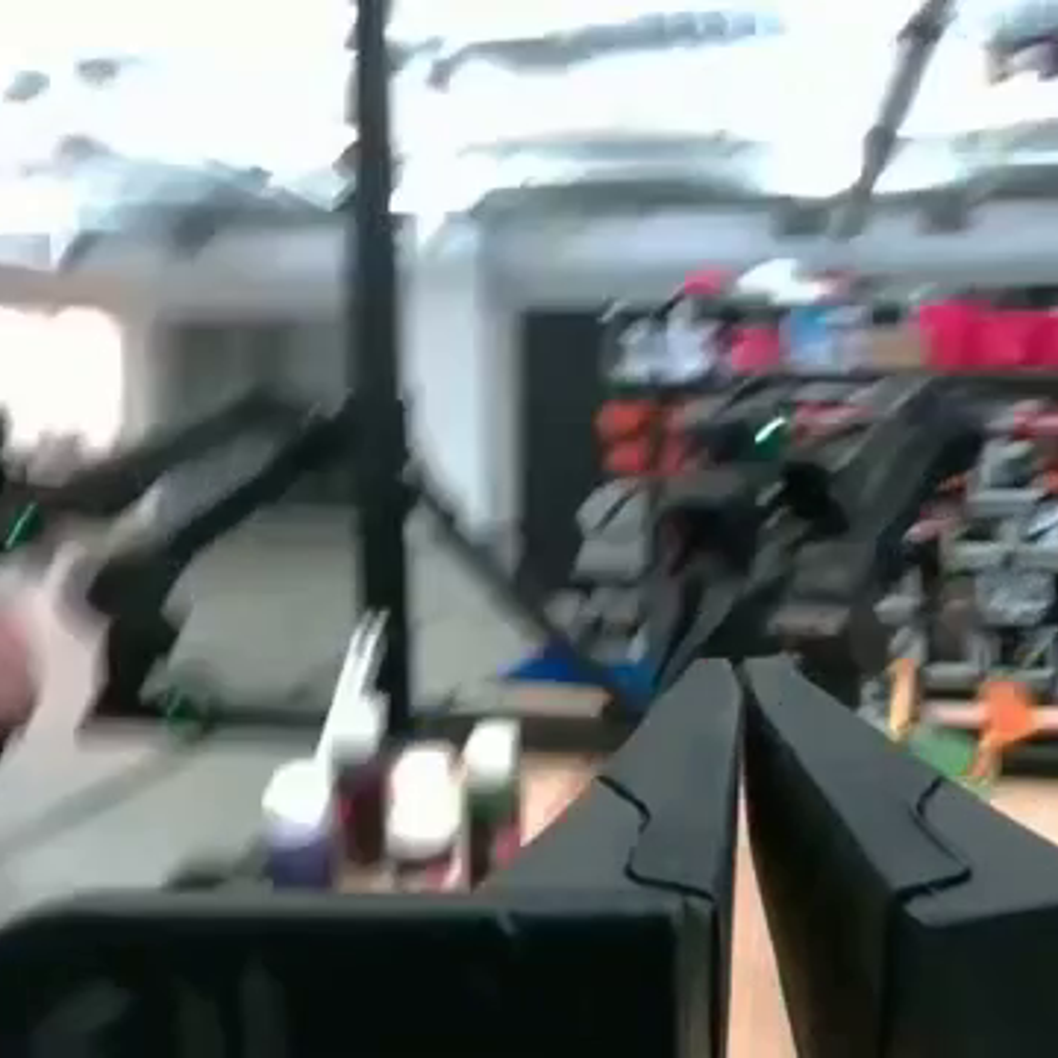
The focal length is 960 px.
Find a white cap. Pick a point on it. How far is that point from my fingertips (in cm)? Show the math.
Where the fingertips would meet: pixel (733, 699), depth ≈ 10.9 cm
White cap: pixel (295, 803), depth ≈ 45.4 cm
Forward = object depth - fingertip depth = 45.4 - 10.9 = 34.5 cm
Right of the fingertips ≈ -17.5 cm
Down from the fingertips ≈ 10.9 cm
Distance = √(forward² + right² + down²) = √(34.5² + (-17.5)² + 10.9²) = 40.2 cm
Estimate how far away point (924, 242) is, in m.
4.30
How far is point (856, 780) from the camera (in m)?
0.07
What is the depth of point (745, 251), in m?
4.32
